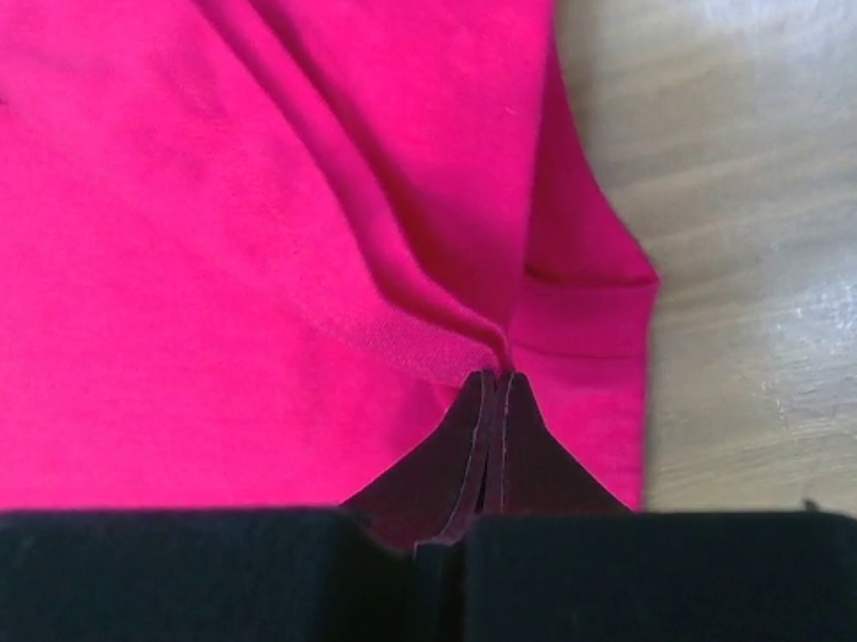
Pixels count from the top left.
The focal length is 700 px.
To center on the pink cloth at (277, 191), the arm must translate left.
Relative to the camera, the pink cloth at (277, 191) sits at a depth of 19.3 centimetres.
